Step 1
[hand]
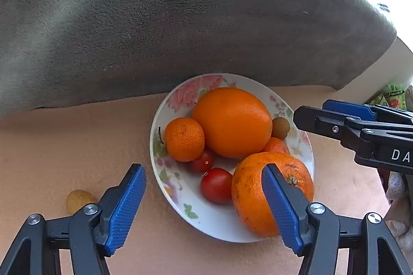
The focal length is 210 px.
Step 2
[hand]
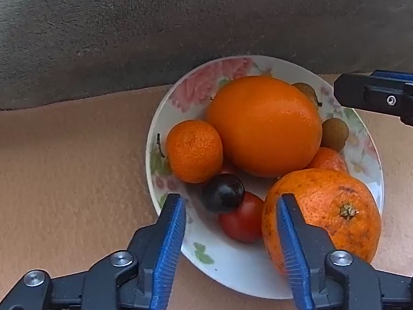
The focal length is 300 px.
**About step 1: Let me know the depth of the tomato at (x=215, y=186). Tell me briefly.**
Seen from the camera, the tomato at (x=215, y=186) lies at a depth of 0.170 metres.

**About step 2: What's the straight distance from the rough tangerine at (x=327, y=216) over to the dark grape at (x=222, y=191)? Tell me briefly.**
From the rough tangerine at (x=327, y=216) to the dark grape at (x=222, y=191) it is 0.060 metres.

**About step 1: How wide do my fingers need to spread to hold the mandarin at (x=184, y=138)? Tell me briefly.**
The mandarin at (x=184, y=138) is approximately 0.033 metres in width.

